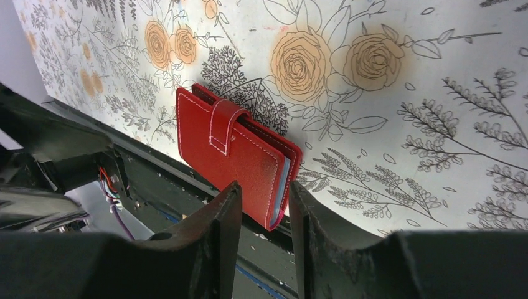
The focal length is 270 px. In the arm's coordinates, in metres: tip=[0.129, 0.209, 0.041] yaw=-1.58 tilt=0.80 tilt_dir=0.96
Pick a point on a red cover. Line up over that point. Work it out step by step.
Red cover: pixel (231, 149)
Where the gripper would land: (280, 175)
Offset right in the image ≈ -0.041 m
Offset up in the image ≈ 0.005 m
Image right, in the arm's axes = (cos(yaw), sin(yaw)) = (cos(-1.58), sin(-1.58)) = (-0.009, -1.000)
Image up, in the arm's axes = (-sin(yaw), cos(yaw)) = (1.000, -0.009)
Move = offset right × image right + offset up × image up = -0.041 × (-0.009, -1.000) + 0.005 × (1.000, -0.009) = (0.005, 0.041) m
New position = tip + move = (0.129, 0.209) + (0.005, 0.041) = (0.134, 0.250) m
Distance to move = √(0.005² + 0.041²) = 0.041 m
Already lined up (within 0.02 m)? 0.041 ≥ 0.02, so no
